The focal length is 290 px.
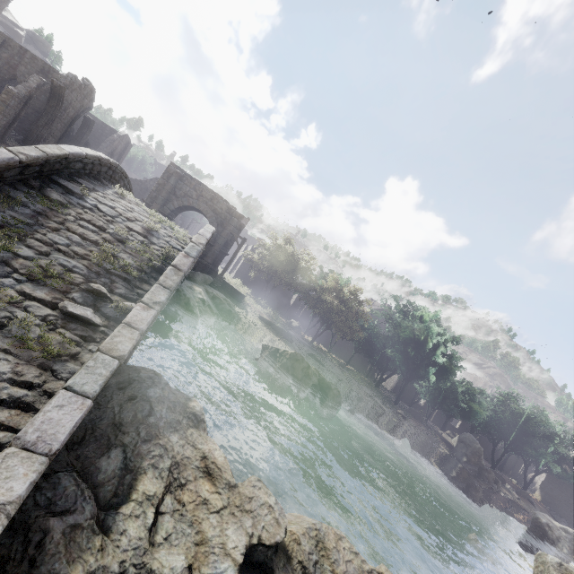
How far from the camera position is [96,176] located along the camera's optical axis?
874 centimetres

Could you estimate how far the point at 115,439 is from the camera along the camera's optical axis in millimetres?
3873

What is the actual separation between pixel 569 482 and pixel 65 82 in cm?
8016

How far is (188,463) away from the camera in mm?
4090

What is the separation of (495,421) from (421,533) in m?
38.8

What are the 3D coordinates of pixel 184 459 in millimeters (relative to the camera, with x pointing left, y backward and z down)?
(1466, -4098, 2465)

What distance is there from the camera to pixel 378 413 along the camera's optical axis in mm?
27172

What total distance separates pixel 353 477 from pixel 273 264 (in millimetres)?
24487

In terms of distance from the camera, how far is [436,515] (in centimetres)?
1596

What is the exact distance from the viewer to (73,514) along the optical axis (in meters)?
2.83

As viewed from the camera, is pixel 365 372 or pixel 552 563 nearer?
pixel 552 563

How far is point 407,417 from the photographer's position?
34.1m

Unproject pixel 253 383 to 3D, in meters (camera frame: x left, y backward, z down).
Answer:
(1.83, -15.62, 5.25)

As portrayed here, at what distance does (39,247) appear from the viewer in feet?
17.2

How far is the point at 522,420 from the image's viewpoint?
37594 mm

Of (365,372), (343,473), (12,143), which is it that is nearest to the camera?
(343,473)

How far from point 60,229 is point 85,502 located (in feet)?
16.8

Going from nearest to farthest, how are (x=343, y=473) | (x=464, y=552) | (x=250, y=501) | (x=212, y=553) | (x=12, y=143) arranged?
(x=212, y=553), (x=250, y=501), (x=343, y=473), (x=464, y=552), (x=12, y=143)

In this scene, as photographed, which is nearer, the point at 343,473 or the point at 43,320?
the point at 43,320

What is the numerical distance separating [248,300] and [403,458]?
1838cm

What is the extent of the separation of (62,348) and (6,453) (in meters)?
2.22

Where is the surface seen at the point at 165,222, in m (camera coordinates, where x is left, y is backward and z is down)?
(3.99, -9.43, -2.11)

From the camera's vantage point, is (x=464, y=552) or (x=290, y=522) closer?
(x=290, y=522)
